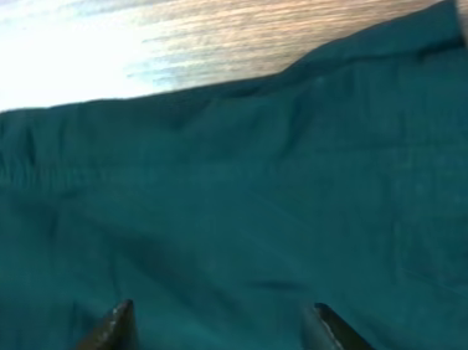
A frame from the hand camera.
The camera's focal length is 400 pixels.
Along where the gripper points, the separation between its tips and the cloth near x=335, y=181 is 13.7 cm.
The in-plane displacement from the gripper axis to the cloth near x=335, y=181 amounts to 6.1 cm right and 2.9 cm down.
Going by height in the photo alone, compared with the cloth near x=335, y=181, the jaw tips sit lower.
